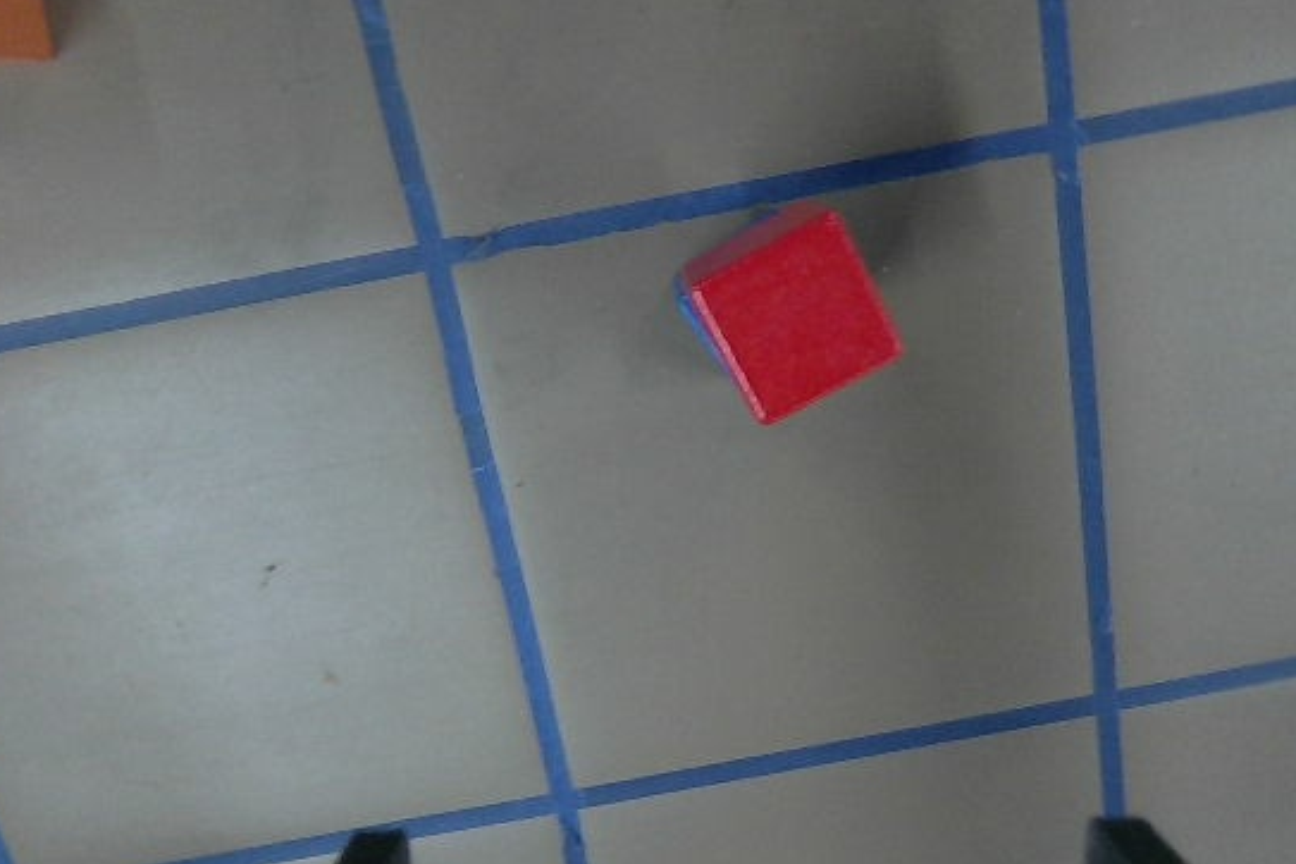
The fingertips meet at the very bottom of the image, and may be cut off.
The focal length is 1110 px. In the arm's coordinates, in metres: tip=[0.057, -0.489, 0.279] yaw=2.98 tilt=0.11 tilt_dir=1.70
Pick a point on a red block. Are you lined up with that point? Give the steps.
Red block: pixel (784, 299)
Going straight down, the gripper lands at: (667, 441)
Gap right in the picture ≈ 0.036 m
Gap up in the picture ≈ 0.061 m
Picture right, in the arm's axes = (cos(yaw), sin(yaw)) = (cos(2.98), sin(2.98)) = (-0.987, 0.161)
Picture up, in the arm's axes = (-sin(yaw), cos(yaw)) = (-0.161, -0.987)
Move = gap right · picture right + gap up · picture up = 0.036 · (-0.987, 0.161) + 0.061 · (-0.161, -0.987) = (-0.045, -0.054) m
Target = tip + move = (0.057, -0.489) + (-0.045, -0.054) = (0.012, -0.543) m
Length of the move = √((-0.045)² + (-0.054)²) = 0.070 m
Lined up (within 0.02 m)? 0.070 ≥ 0.02, so no
